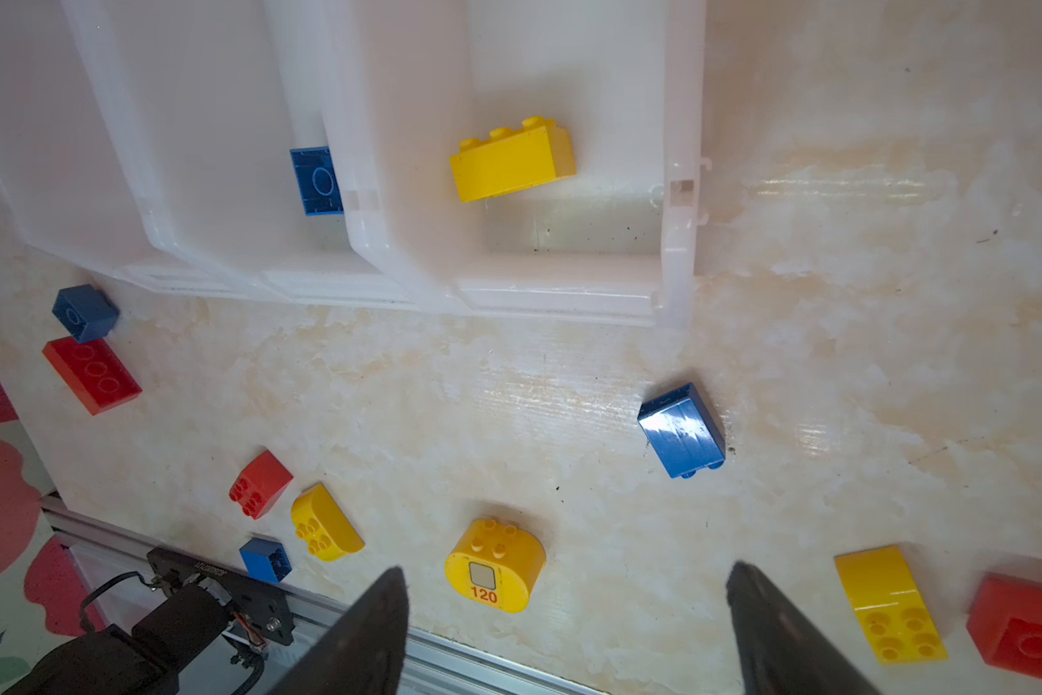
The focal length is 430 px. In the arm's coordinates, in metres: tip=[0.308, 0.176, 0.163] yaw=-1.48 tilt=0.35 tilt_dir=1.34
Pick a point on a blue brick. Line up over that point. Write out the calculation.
Blue brick: pixel (679, 425)
Going straight down, the gripper lands at: (654, 347)
Error right in the image ≈ 0.017 m
Error up in the image ≈ -0.033 m
Image right, in the arm's axes = (cos(yaw), sin(yaw)) = (cos(-1.48), sin(-1.48)) = (0.091, -0.996)
Image up, in the arm's axes = (-sin(yaw), cos(yaw)) = (0.996, 0.091)
Move = error right · image right + error up · image up = 0.017 · (0.091, -0.996) + (-0.033) · (0.996, 0.091) = (-0.031, -0.020) m
Goal = tip + move = (0.308, 0.176) + (-0.031, -0.020) = (0.277, 0.156) m
Length of the move = √((-0.031)² + (-0.020)²) = 0.037 m
Lined up before the move (within 0.02 m)? 0.037 ≥ 0.02, so no
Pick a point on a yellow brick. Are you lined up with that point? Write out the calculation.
Yellow brick: pixel (882, 593)
Going straight down, the gripper lands at: (654, 347)
Error right in the image ≈ 0.124 m
Error up in the image ≈ -0.104 m
Image right, in the arm's axes = (cos(yaw), sin(yaw)) = (cos(-1.48), sin(-1.48)) = (0.091, -0.996)
Image up, in the arm's axes = (-sin(yaw), cos(yaw)) = (0.996, 0.091)
Move = error right · image right + error up · image up = 0.124 · (0.091, -0.996) + (-0.104) · (0.996, 0.091) = (-0.092, -0.133) m
Goal = tip + move = (0.308, 0.176) + (-0.092, -0.133) = (0.216, 0.043) m
Length of the move = √((-0.092)² + (-0.133)²) = 0.162 m
Lined up (within 0.02 m)? 0.162 ≥ 0.02, so no
